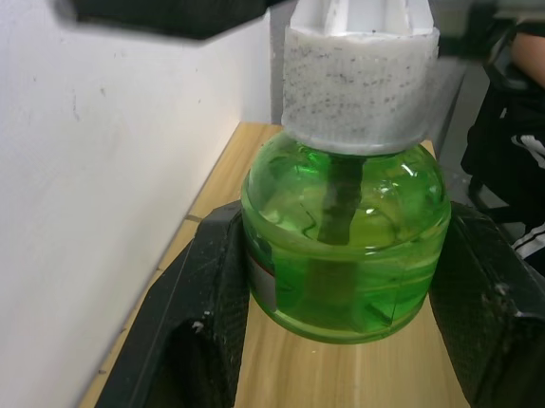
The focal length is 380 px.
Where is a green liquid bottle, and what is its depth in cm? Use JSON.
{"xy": [355, 260], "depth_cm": 6.5}
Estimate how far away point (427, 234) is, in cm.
6.8
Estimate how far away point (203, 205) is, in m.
0.474
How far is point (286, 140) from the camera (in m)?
0.071
